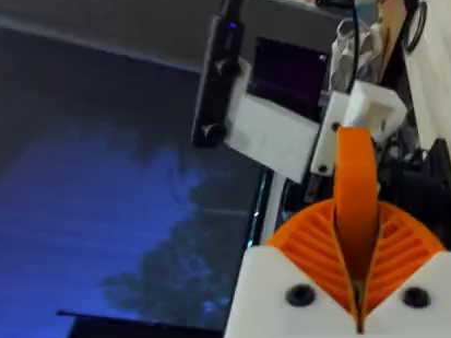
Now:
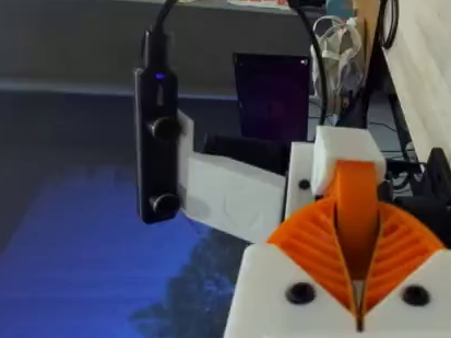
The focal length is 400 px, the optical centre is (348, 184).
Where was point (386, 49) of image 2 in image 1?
[407, 52]
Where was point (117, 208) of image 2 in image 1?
[111, 164]
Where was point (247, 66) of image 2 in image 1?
[267, 50]
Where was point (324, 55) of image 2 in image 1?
[344, 53]
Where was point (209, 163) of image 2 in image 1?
[257, 103]
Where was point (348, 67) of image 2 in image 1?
[365, 68]
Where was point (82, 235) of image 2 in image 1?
[72, 184]
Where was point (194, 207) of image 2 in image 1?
[237, 138]
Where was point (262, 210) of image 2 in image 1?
[298, 144]
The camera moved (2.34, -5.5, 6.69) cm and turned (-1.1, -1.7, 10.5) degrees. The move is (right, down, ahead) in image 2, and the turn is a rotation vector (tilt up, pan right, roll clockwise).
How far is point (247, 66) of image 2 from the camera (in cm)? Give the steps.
In image 1: (267, 50)
Lens distortion: small
Corrected for the turn = (267, 50) rotated by (1.1, 1.7, -10.5) degrees = (255, 58)
Shift in x = 255 − 247 = 8 px, too small to triangulate
Estimated depth ≈ 170.4 cm
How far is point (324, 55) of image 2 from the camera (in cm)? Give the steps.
In image 1: (344, 53)
Lens distortion: small
Corrected for the turn = (344, 53) rotated by (1.1, 1.7, -10.5) degrees = (331, 46)
Shift in y = 46 − 55 = -9 px, too small to triangulate
Estimated depth ≈ 135.2 cm
